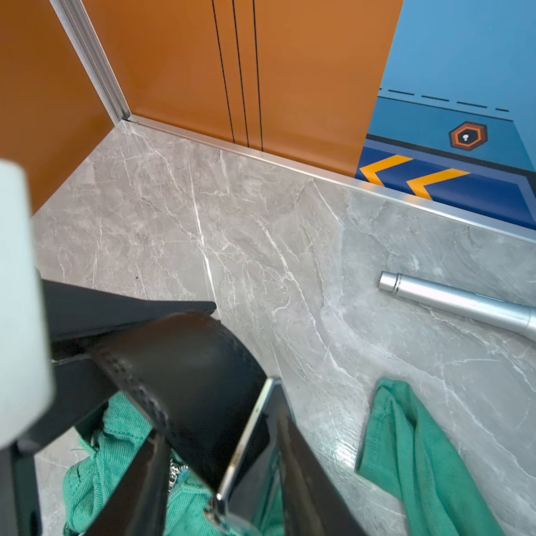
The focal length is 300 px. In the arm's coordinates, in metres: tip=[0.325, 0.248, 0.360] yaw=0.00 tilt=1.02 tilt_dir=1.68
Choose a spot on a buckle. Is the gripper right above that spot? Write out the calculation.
Buckle: at (249, 441)
Going straight down, the gripper lands at: (226, 432)
Error right in the image ≈ 0.007 m
Error up in the image ≈ -0.003 m
Image right, in the arm's axes = (cos(yaw), sin(yaw)) = (cos(0.00), sin(0.00)) = (1.000, 0.000)
Image up, in the arm's axes = (-sin(yaw), cos(yaw)) = (0.000, 1.000)
Move = error right * image right + error up * image up = 0.007 * (1.000, 0.000) + (-0.003) * (0.000, 1.000) = (0.007, -0.003) m
Goal = tip + move = (0.325, 0.248) + (0.007, -0.003) = (0.332, 0.245) m
Distance to move = sqrt(0.007^2 + (-0.003)^2) = 0.008 m
Lined up (within 0.02 m)? 0.008 < 0.02, so yes
